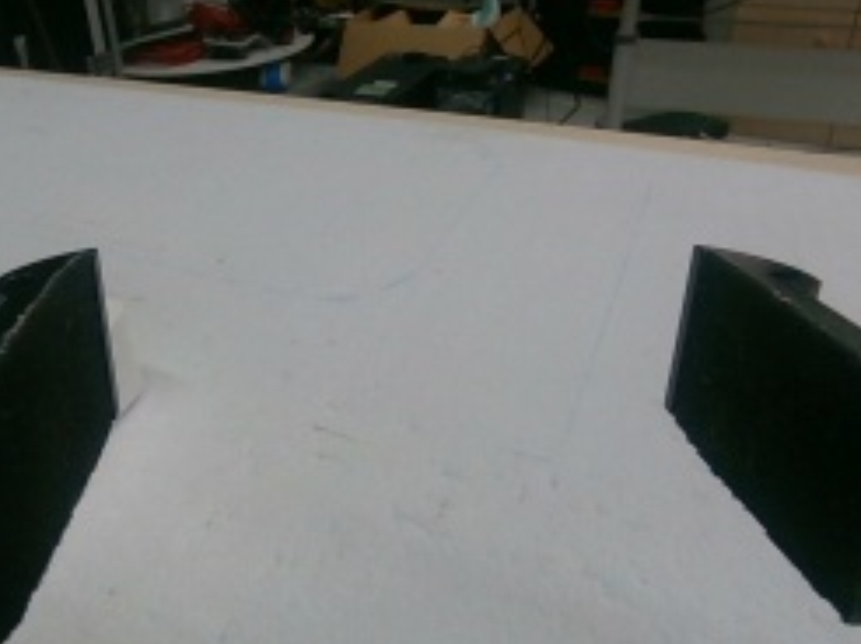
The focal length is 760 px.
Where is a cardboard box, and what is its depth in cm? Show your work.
Position in the image: (386, 29)
Edges: (343, 43), (542, 31)
Span in the image = sqrt((542 - 343)^2 + (43 - 31)^2) = 199 px
Physical span ≈ 71.2 cm
Depth = focal length * physical span / span in the image = 760 * 71.2 / 199 = 271.9 cm
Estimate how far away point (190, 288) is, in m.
0.289
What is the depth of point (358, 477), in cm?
20.1
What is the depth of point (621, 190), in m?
0.351
